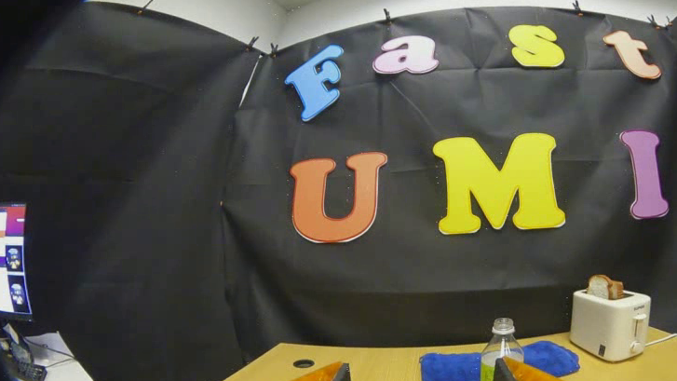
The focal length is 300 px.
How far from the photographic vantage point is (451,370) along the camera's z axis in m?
0.44

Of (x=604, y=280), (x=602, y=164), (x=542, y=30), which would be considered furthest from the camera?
(x=542, y=30)

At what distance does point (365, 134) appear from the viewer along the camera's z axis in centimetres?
84.2

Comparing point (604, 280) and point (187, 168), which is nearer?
point (604, 280)

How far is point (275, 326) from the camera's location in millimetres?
788

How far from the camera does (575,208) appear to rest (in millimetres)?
551

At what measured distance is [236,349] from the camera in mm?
755

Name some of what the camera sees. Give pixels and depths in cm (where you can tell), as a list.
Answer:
- folded blue towel (456, 370): 43.2 cm
- white toaster (609, 322): 33.2 cm
- monitor (2, 260)
- clear water bottle (496, 363)

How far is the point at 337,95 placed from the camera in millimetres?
919

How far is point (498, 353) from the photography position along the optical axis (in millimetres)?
260

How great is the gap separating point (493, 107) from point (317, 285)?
2.392 ft

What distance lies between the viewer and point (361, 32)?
3.206 ft

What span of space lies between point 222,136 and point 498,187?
86.2 cm

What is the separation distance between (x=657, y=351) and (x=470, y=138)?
0.77 m

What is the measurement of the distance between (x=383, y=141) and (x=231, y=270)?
0.62 metres

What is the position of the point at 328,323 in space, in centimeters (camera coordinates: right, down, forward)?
(-4.5, 40.1, 72.5)

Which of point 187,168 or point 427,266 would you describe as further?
point 187,168

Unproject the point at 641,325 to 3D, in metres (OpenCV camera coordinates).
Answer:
(0.570, 0.276, 0.277)
